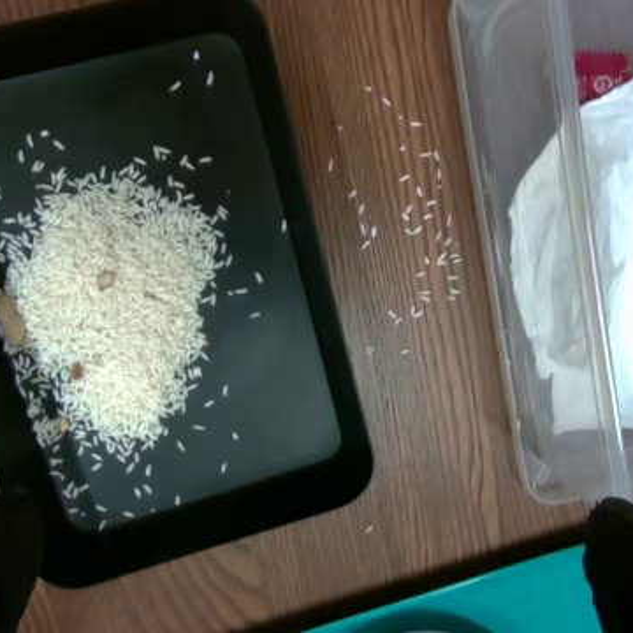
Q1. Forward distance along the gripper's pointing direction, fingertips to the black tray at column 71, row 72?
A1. Approximately 24.6 cm.

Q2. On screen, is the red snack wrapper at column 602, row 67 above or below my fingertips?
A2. The red snack wrapper at column 602, row 67 appears above the fingertips in the picture.

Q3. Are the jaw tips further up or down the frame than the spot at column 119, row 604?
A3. In the frame, the jaw tips appear further up.

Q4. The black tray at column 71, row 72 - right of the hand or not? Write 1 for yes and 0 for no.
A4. 0

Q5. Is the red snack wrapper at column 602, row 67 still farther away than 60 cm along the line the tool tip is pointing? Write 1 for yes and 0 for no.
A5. 0

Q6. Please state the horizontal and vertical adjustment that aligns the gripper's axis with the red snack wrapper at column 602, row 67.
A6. It's 14.7 cm right and 6.0 cm up in the gripper's frame.

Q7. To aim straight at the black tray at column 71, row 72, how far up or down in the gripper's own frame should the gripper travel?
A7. Go 5.7 cm up.

